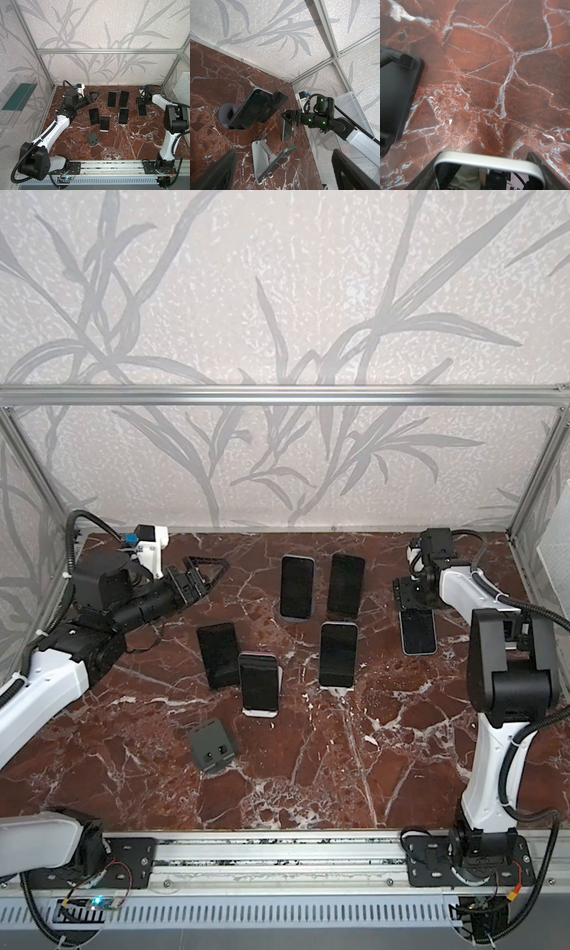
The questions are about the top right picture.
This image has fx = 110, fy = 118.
Operator: In the image from the wrist camera, what shift lines the gripper up on the black phone stand at column 382, row 98?
A) 13.5 centimetres left, then 2.0 centimetres up
B) 13.5 centimetres right, then 2.0 centimetres up
Robot: A) 13.5 centimetres left, then 2.0 centimetres up
Operator: how far is the black phone stand at column 382, row 98 in front of gripper along the direction its pointing
A) 2.9 centimetres
B) 4.4 centimetres
C) 1.9 centimetres
D) 6.7 centimetres
Robot: D) 6.7 centimetres
